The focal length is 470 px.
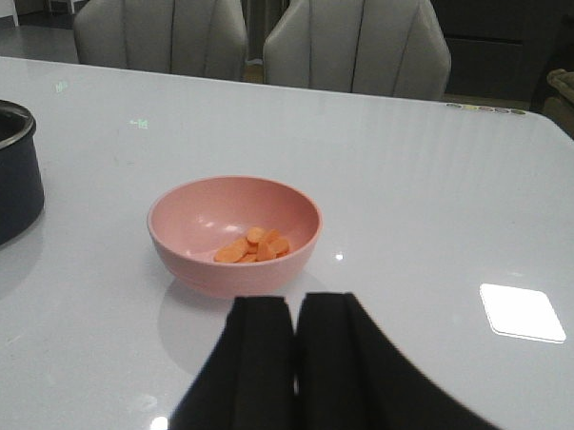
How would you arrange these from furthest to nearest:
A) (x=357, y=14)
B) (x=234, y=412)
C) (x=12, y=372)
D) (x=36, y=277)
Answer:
(x=357, y=14) → (x=36, y=277) → (x=12, y=372) → (x=234, y=412)

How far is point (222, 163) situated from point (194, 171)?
4.1 centimetres

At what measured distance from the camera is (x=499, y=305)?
38.3cm

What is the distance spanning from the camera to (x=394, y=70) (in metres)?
1.21

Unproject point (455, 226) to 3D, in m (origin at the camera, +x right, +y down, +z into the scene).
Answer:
(0.172, 0.012, 0.484)

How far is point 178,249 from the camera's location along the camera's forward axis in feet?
1.26

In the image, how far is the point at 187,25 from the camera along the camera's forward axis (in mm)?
1287

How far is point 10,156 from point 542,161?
633mm

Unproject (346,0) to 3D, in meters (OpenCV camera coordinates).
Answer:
(0.156, -0.557, 1.210)

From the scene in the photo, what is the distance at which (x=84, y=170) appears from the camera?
0.53 m

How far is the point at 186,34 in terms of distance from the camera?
4.248ft

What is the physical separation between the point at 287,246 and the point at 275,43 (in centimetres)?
89.3

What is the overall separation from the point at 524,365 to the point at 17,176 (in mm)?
415

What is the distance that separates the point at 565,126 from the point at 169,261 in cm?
137.3

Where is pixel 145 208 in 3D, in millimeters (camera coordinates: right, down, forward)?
(-142, -6, 471)

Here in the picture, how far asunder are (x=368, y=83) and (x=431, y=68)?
173 mm

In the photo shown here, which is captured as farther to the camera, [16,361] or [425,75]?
[425,75]

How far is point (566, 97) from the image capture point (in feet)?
4.46

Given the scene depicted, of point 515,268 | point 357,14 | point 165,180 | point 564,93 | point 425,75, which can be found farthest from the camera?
point 564,93

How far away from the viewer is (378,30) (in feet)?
3.96

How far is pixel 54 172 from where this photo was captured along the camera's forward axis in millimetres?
523

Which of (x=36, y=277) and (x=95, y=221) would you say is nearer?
(x=36, y=277)
